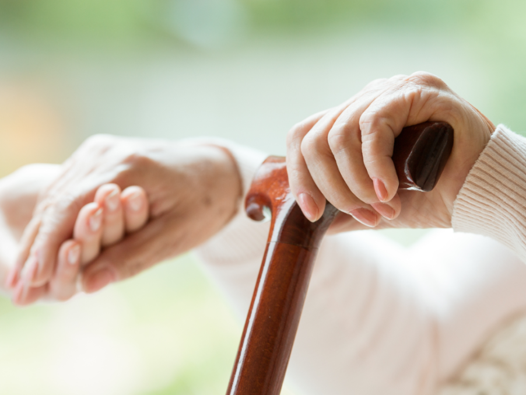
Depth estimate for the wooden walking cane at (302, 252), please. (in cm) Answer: 40.0 cm
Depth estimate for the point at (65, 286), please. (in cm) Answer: 53.9 cm
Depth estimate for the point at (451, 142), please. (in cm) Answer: 37.4 cm
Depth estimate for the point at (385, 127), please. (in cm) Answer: 36.4 cm
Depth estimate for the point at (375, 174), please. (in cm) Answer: 36.2 cm
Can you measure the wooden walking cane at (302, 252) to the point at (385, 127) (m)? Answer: 0.087 m
